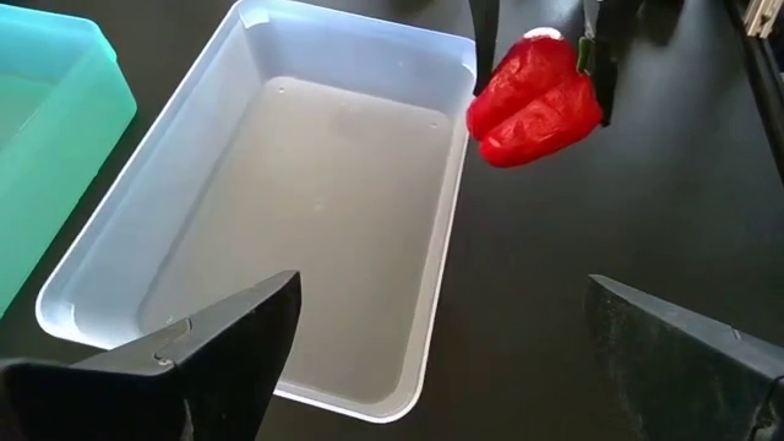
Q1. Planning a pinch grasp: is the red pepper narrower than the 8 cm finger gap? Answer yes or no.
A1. Yes

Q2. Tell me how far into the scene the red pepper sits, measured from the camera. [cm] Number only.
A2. 21.3

